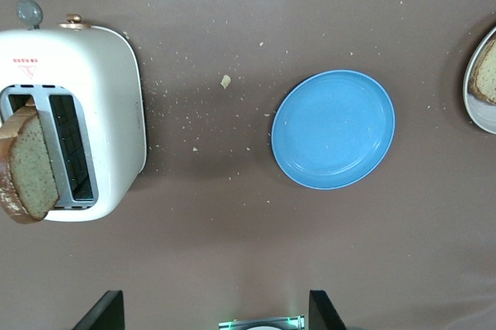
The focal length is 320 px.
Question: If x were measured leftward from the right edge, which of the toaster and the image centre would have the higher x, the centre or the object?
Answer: The object.

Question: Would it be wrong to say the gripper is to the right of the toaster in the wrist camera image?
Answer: No.

